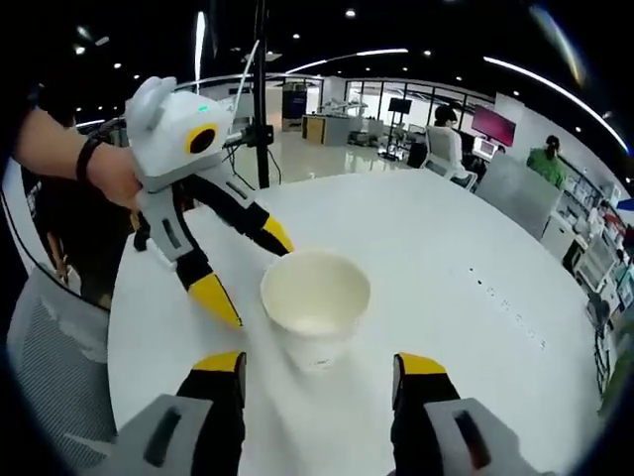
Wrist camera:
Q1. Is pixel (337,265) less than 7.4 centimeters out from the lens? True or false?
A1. false

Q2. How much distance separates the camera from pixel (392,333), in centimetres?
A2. It's about 23.0 centimeters away.

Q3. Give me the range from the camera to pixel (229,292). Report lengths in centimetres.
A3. Around 26.5 centimeters.

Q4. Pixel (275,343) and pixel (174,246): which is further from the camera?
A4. Pixel (275,343) sits farther back.

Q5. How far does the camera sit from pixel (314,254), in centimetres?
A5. About 16.3 centimeters from the camera.

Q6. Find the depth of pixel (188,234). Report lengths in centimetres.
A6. Roughly 14.3 centimeters.

